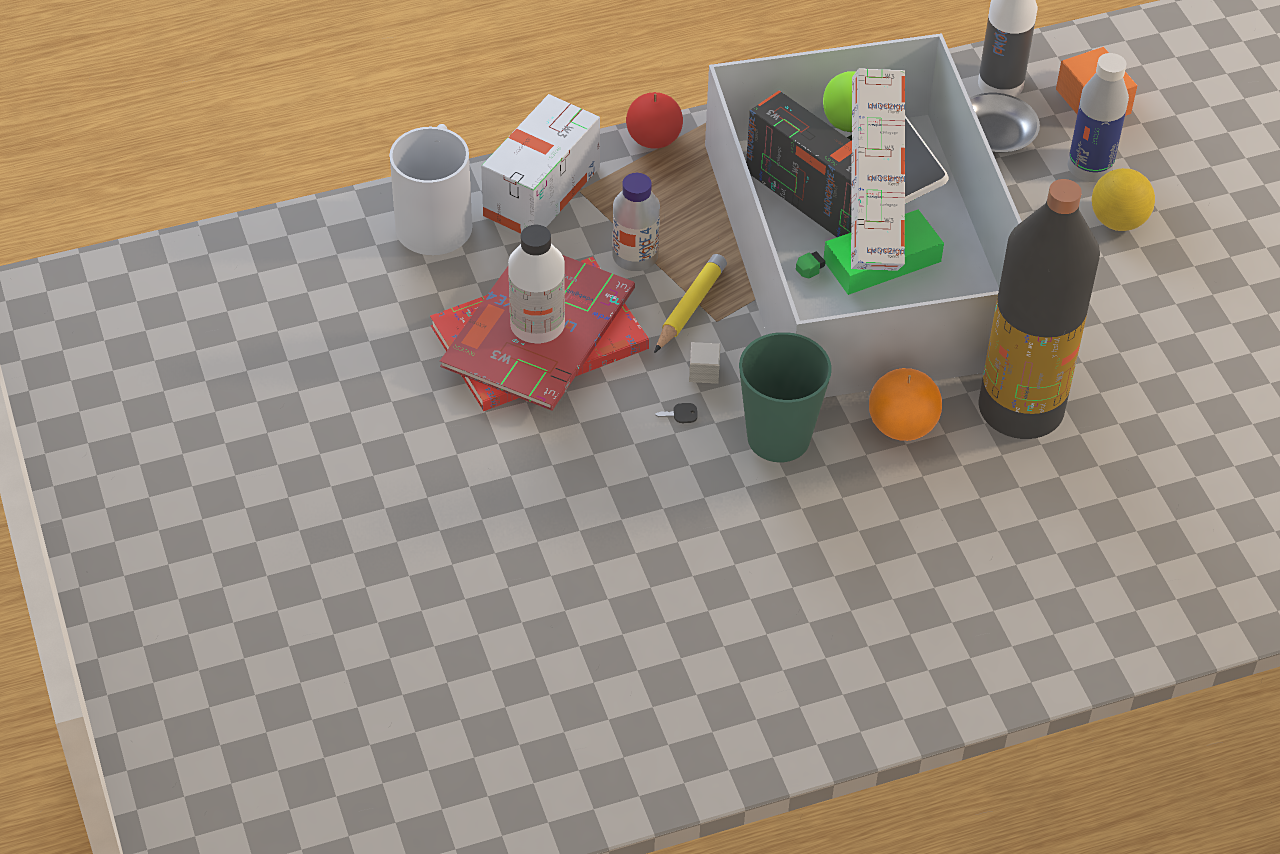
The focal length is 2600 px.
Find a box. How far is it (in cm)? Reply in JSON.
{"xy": [802, 161], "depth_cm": 275.6}
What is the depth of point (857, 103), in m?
2.636
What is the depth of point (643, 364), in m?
2.674
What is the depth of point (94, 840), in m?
2.009
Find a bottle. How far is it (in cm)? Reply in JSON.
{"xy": [536, 287], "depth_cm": 259.0}
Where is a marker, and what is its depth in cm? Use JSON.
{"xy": [691, 299], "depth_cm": 270.7}
